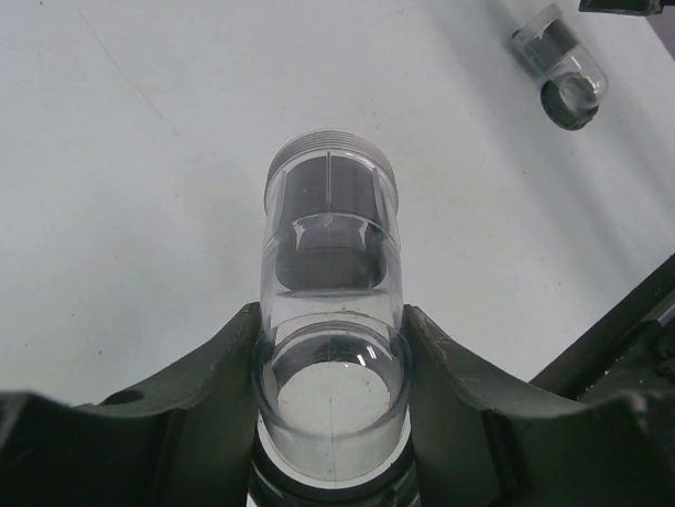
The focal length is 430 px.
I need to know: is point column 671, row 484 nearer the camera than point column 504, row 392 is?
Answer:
Yes.
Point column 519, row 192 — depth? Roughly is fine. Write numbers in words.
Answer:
Forty-five centimetres.
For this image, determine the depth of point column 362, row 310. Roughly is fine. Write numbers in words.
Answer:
Twelve centimetres.
